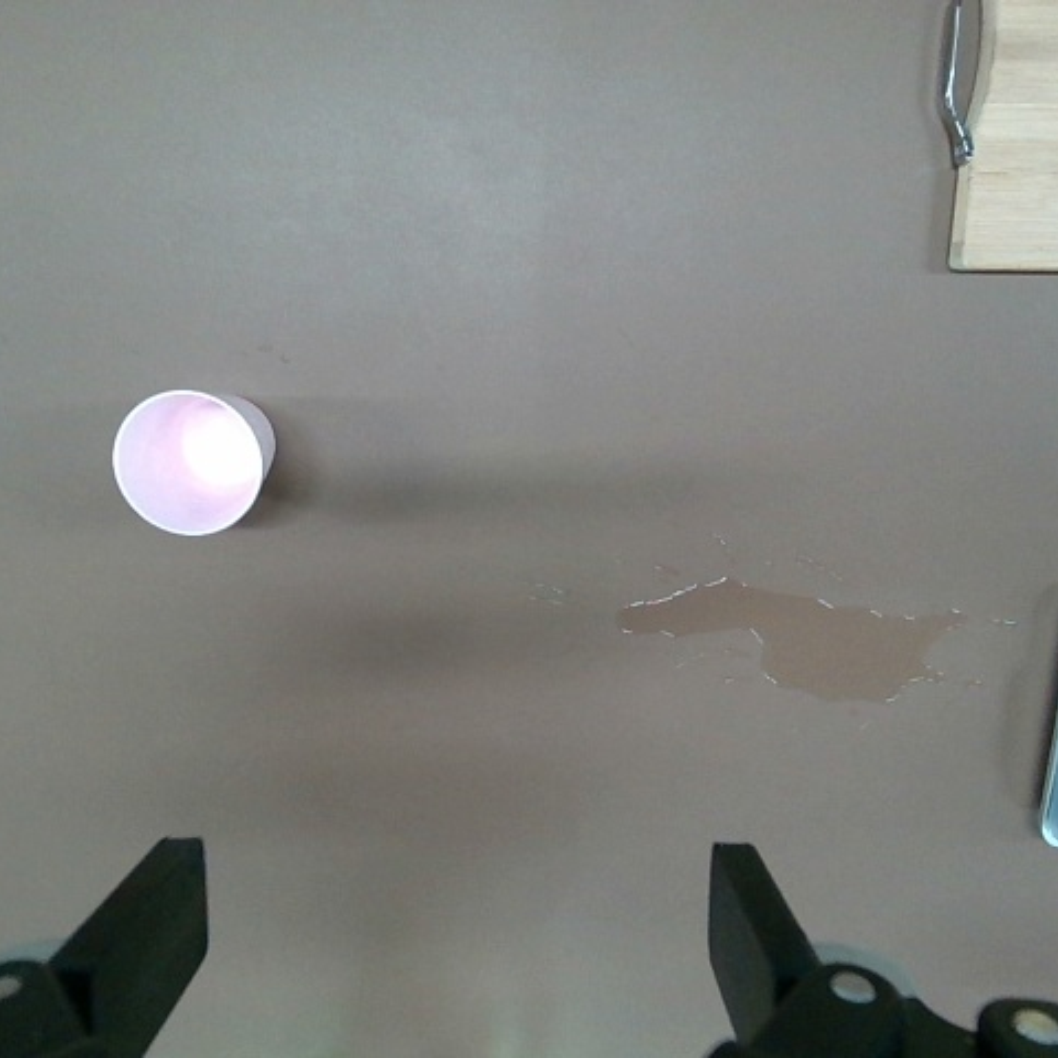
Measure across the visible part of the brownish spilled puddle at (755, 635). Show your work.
Actual size ~ 21.9 cm
Edges: (619, 615), (925, 661)
Size in pixels = sqrt((925 - 619)**2 + (661 - 615)**2) = 309 px
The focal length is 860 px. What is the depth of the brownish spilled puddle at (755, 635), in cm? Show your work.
Depth = focal length * actual size / size in pixels = 860 * 21.9 / 309 = 61.0 cm
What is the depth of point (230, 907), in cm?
60.4
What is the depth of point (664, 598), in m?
0.567
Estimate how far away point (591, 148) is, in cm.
49.4
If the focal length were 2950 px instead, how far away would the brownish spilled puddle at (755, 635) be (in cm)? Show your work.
Depth = focal length * actual size / size in pixels = 2950 * 21.9 / 309 = 209.1 cm
